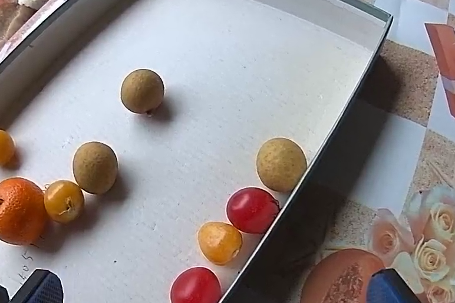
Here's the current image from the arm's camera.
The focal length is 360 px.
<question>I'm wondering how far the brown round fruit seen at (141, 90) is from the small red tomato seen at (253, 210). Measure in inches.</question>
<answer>approx. 3.6 in</answer>
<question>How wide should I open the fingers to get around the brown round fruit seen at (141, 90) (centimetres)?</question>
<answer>approx. 2.5 cm</answer>
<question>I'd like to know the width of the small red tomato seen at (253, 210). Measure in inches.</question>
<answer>approx. 0.9 in</answer>
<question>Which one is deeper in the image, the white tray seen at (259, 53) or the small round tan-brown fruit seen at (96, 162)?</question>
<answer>the white tray</answer>
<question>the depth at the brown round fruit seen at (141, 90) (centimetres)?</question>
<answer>approx. 19.9 cm</answer>
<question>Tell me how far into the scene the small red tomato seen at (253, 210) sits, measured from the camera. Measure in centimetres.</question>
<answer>approx. 16.7 cm</answer>
